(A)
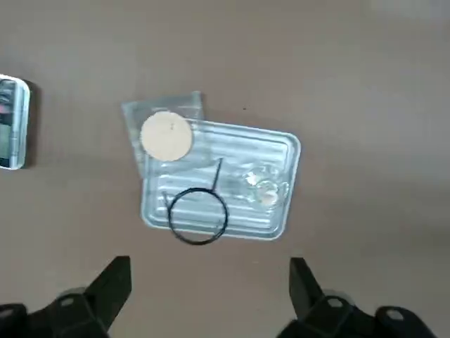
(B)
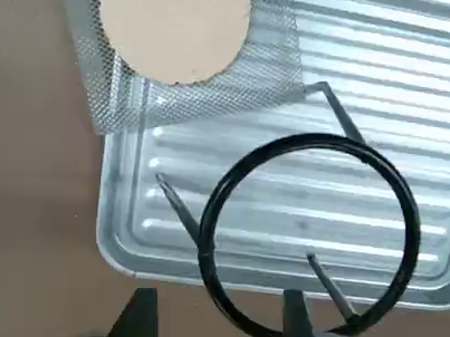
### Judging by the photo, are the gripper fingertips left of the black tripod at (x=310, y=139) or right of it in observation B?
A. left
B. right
A. left

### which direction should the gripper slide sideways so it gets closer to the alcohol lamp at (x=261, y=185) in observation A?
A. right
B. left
A. right

